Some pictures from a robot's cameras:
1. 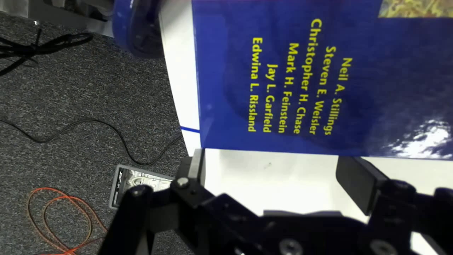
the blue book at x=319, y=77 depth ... 11.9 cm
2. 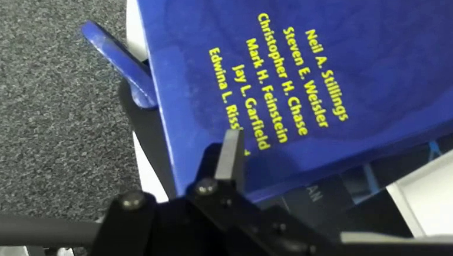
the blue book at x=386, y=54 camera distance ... 15.9 cm
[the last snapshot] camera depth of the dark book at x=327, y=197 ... 18.7 cm
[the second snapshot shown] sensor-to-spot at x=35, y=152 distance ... 118.7 cm
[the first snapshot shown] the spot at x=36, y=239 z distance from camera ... 103.9 cm
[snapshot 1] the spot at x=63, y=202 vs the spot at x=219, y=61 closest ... the spot at x=219, y=61
